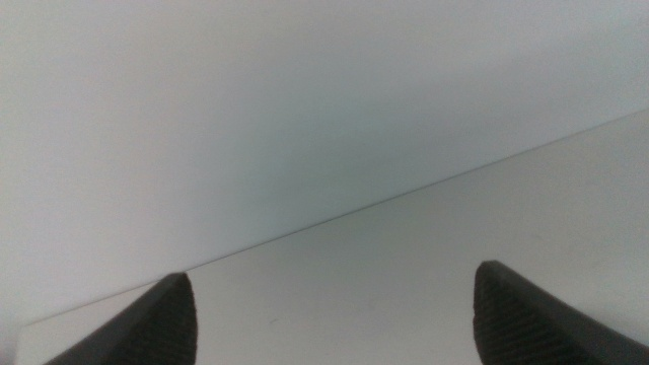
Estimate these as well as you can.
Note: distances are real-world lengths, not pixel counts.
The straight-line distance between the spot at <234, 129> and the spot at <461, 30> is 29.1 cm.
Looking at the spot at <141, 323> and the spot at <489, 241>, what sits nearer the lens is the spot at <141, 323>.
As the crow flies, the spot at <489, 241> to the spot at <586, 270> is 11.4 cm.
